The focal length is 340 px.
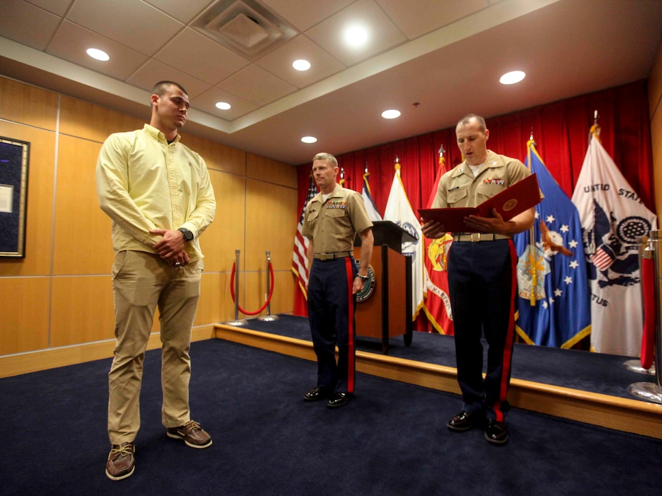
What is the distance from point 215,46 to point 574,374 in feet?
12.1

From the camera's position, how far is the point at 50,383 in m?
2.68

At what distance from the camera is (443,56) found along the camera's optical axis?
2712mm

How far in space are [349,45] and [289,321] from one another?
3361 millimetres

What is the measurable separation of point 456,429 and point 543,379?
0.85 meters

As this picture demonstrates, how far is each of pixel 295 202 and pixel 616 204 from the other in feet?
14.0

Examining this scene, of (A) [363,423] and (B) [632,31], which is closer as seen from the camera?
(A) [363,423]

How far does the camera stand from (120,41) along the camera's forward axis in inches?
109

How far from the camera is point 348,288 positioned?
2.14 m

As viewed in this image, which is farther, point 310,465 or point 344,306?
point 344,306

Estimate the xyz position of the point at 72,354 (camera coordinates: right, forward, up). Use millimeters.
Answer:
(-2470, 3288, -1022)

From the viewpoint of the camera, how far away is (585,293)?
3.06 m

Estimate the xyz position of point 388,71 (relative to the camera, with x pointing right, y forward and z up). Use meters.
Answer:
(0.50, 2.94, 1.54)

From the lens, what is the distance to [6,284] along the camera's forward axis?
2.99 metres

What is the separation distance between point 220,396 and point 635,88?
4391 millimetres

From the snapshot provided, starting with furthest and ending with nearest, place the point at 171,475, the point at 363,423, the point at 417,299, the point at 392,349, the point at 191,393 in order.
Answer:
the point at 417,299 > the point at 392,349 > the point at 191,393 > the point at 363,423 > the point at 171,475

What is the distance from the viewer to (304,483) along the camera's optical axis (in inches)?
53.3

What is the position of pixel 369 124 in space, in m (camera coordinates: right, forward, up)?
(0.47, 4.09, 1.50)

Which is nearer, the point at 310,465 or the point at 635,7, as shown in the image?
the point at 310,465

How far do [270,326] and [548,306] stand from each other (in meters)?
3.08

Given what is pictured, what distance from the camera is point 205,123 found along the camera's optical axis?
13.5 feet

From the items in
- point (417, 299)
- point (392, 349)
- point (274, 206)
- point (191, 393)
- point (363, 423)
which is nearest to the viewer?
point (363, 423)

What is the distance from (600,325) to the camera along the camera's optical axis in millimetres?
2913
